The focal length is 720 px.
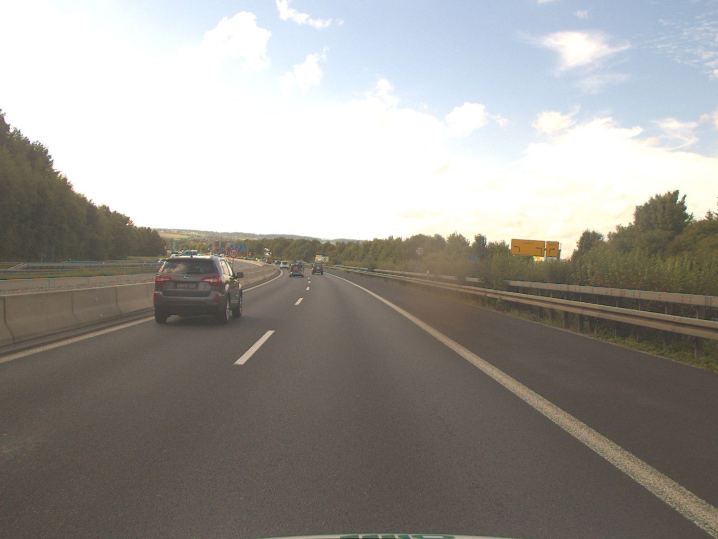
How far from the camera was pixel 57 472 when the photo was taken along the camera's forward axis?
5373mm

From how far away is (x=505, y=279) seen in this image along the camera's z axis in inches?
1119

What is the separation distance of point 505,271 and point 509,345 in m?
15.7

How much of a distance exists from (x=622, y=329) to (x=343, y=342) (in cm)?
733

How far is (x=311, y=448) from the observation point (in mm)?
6189

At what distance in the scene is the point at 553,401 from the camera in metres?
8.46

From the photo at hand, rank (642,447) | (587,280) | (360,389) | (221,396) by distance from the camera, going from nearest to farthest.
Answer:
(642,447) < (221,396) < (360,389) < (587,280)

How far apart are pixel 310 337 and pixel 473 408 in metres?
8.22

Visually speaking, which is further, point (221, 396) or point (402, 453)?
point (221, 396)

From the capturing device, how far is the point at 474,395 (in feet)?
29.3

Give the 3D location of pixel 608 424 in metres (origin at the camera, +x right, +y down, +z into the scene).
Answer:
(2.50, 1.48, 7.26)

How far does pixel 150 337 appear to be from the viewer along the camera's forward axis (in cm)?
1546

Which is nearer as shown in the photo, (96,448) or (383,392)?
(96,448)

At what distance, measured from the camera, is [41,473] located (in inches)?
210

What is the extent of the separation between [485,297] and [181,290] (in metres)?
17.6

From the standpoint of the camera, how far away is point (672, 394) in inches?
362

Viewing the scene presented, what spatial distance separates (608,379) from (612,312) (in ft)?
24.8

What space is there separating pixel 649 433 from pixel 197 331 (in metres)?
11.9

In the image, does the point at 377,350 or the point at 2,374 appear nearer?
the point at 2,374

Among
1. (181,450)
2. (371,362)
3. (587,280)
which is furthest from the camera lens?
(587,280)

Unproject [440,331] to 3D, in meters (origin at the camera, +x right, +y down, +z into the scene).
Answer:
(2.01, 1.45, 17.82)

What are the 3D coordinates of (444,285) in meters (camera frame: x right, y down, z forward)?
(5.08, 0.90, 43.07)

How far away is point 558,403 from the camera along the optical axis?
8475mm
